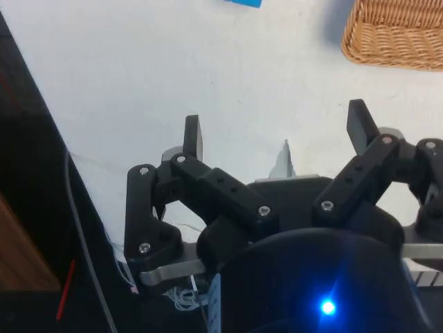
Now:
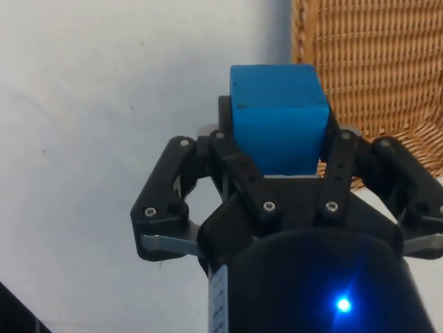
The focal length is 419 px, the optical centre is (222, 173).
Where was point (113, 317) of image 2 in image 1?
[136, 163]
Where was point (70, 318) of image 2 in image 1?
[98, 157]
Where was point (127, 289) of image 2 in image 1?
[157, 138]
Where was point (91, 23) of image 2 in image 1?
out of view
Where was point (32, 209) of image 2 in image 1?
[100, 36]
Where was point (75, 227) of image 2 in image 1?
[132, 64]
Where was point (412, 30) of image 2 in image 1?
out of view
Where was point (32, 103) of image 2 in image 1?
out of view
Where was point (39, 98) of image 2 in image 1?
out of view
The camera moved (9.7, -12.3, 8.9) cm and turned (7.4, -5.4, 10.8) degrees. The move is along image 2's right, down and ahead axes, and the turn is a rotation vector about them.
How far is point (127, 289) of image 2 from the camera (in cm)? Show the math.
In image 1: (157, 138)
Lens distortion: small
Without the rotation = (157, 138) rotated by (-7.4, 5.4, -10.8) degrees = (197, 201)
Shift in y = 201 − 289 = -88 px
Pixels from centre = 201 − 173 = 28 px
Depth = (focal length × move down − pixels from centre × move ahead) ÷ shift = (419 × (-12.3) − 28 × 8.9) ÷ (-88) = (-5153.7 − 249.2) ÷ (-88) = -5402.9 ÷ (-88) = 61.4 cm
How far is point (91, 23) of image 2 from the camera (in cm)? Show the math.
In image 1: out of view, so can't triangulate
Depth by eye ≈ 37.9 cm
